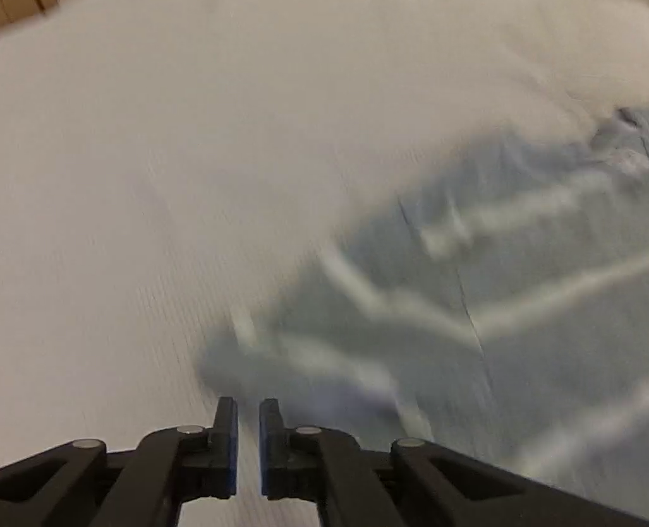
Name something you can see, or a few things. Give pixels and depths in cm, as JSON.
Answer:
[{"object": "white bed", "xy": [132, 176], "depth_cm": 33.2}]

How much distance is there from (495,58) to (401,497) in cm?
46.3

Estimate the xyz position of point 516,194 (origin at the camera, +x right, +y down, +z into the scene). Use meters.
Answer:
(0.133, -0.049, 0.305)

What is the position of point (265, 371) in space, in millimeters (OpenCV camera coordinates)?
(-29, 55, 234)

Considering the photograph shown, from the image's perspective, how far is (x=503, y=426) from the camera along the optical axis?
8.23 inches

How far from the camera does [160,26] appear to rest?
0.55m

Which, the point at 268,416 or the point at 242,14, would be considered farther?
the point at 242,14

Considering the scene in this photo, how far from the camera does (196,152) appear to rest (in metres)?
0.34

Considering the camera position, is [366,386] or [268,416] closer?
[268,416]

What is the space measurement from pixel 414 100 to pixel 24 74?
522 millimetres

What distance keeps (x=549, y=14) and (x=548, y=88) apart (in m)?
0.22

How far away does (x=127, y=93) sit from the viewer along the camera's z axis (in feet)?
1.38

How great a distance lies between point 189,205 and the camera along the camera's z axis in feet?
1.01

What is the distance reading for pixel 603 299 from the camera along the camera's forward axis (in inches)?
9.82

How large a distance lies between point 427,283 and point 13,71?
650 millimetres

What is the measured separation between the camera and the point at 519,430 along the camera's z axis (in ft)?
0.68

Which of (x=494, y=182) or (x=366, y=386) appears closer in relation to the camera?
(x=366, y=386)

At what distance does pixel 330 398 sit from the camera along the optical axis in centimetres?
22.1
